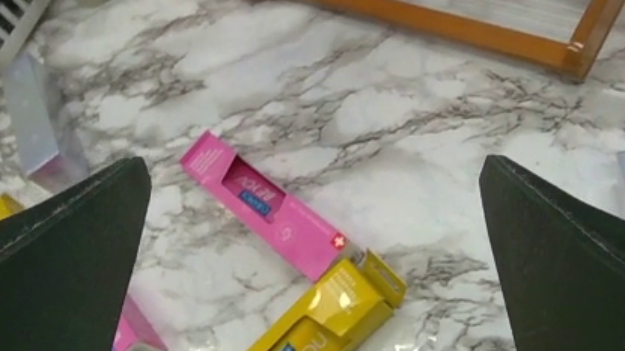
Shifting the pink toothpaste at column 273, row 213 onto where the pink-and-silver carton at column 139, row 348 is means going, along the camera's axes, 3.5 inches to the left, 3.5 inches down and 0.8 inches back.
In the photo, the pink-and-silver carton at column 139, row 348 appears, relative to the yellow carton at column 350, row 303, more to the left.
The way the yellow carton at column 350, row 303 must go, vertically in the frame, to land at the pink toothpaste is up.
